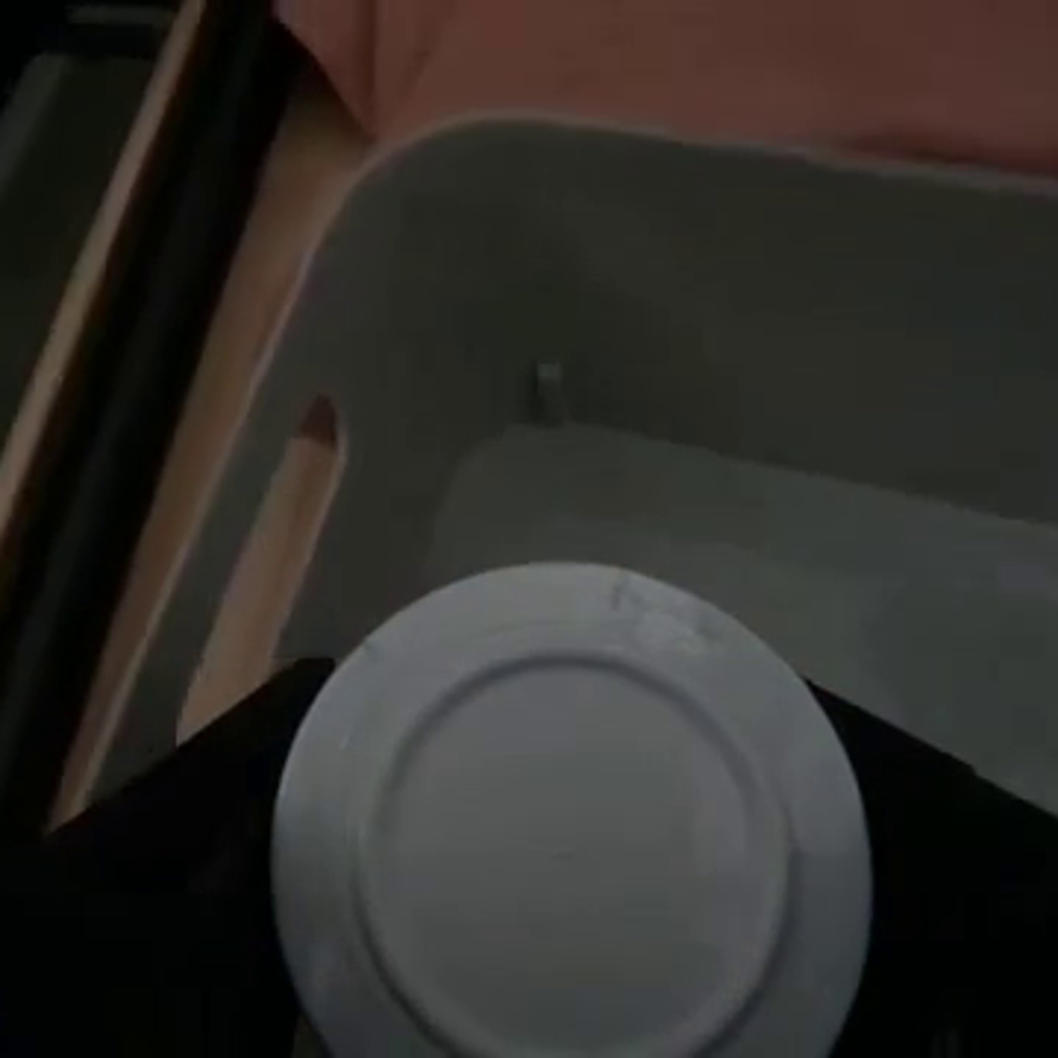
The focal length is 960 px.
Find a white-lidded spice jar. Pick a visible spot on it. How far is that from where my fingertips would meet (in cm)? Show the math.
Where the fingertips would meet: pixel (530, 704), depth ≈ 11.0 cm
White-lidded spice jar: pixel (568, 809), depth ≈ 6.6 cm
Forward = object depth - fingertip depth = 6.6 - 11.0 = -4.4 cm
Right of the fingertips ≈ -0.1 cm
Down from the fingertips ≈ 0.0 cm
Distance = sqrt(forward^2 + right^2 + down^2) = sqrt((-4.4)^2 + (-0.1)^2 + 0.0^2) = 4.4 cm
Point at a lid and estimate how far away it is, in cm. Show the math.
Location: (333, 886)
Edges: (274, 811), (862, 811)
Size in the image = 862 - 274 = 588 px
Real size ≈ 4.2 cm
Depth = focal length * real size / size in the image = 960 * 4.2 / 588 = 6.9 cm
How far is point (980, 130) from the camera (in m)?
0.173
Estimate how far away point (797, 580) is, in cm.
17.6
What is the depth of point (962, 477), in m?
0.172
